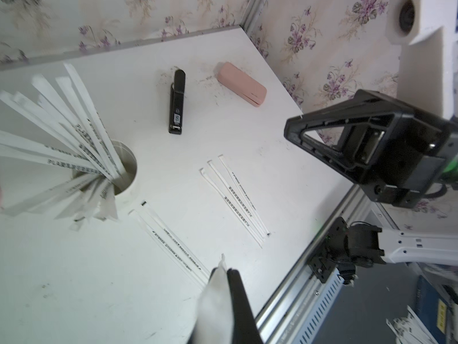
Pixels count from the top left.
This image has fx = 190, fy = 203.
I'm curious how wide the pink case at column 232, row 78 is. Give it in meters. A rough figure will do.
0.07

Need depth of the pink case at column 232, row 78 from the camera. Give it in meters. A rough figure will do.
0.60

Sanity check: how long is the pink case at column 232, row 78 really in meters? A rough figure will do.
0.16

